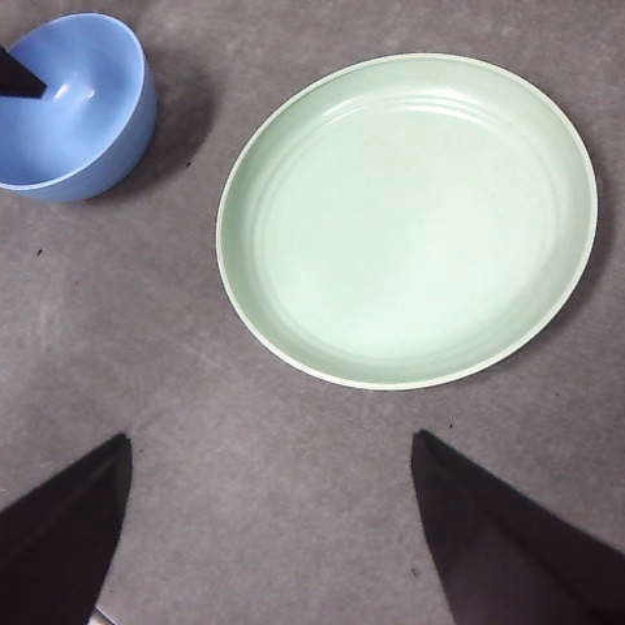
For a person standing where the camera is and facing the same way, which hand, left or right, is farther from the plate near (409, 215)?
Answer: left
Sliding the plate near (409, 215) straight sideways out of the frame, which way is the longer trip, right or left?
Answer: left
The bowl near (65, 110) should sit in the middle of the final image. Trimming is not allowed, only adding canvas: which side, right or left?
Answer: left
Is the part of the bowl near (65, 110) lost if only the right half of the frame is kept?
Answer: yes
